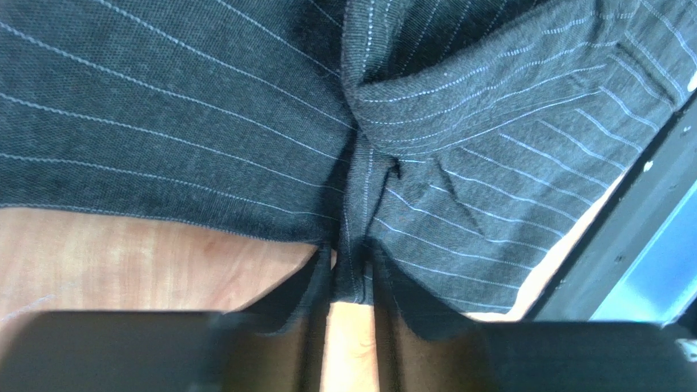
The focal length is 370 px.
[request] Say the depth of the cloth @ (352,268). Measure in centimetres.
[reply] 14.5 centimetres
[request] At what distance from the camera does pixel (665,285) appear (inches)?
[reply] 19.2 inches
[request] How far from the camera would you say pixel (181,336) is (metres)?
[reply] 0.041 metres
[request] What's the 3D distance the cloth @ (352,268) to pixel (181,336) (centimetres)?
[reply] 10.7 centimetres
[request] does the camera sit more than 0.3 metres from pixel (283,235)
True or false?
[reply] false
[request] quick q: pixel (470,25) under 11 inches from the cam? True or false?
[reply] true
